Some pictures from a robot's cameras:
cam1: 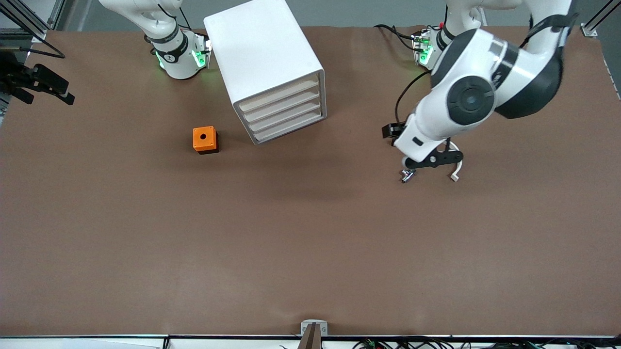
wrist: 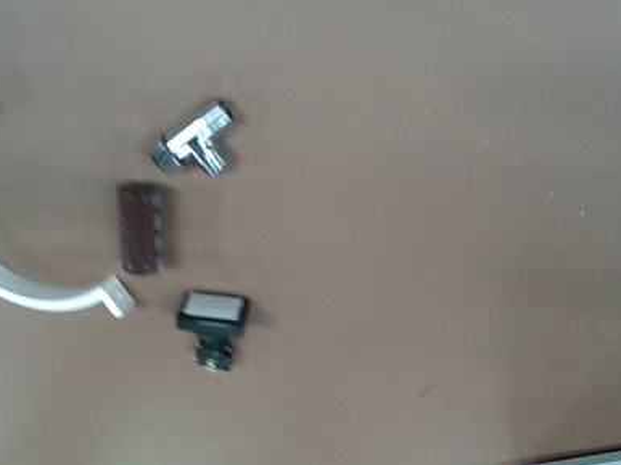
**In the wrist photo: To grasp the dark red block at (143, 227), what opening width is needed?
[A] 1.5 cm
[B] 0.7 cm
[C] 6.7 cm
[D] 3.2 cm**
D

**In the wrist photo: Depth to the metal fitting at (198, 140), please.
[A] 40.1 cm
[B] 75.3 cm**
A

